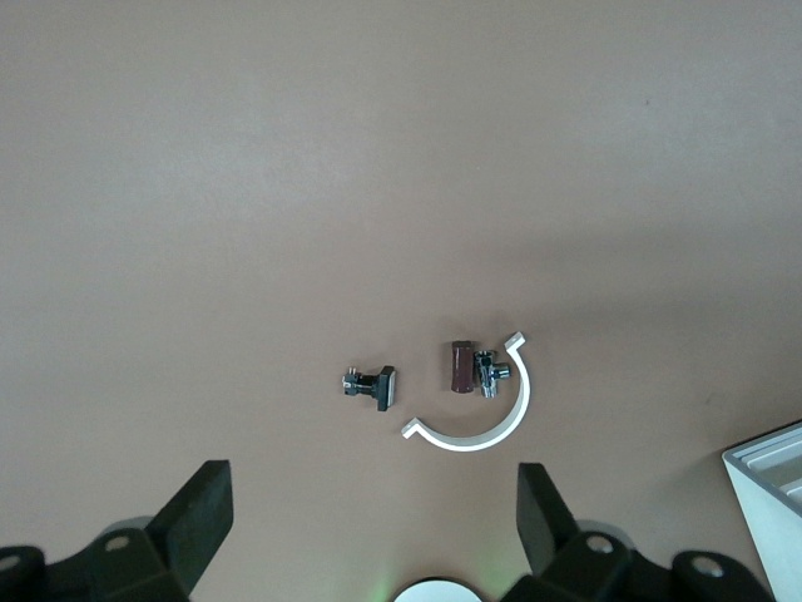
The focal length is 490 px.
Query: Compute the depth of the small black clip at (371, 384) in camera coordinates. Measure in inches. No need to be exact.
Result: around 24 inches
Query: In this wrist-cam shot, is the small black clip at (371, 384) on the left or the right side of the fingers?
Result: left
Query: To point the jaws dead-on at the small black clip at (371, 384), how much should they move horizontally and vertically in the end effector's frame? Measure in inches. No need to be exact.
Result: left by 1 inch / down by 3 inches
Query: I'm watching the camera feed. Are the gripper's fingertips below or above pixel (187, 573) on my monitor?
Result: above
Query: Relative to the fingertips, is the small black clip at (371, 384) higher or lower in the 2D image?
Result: higher
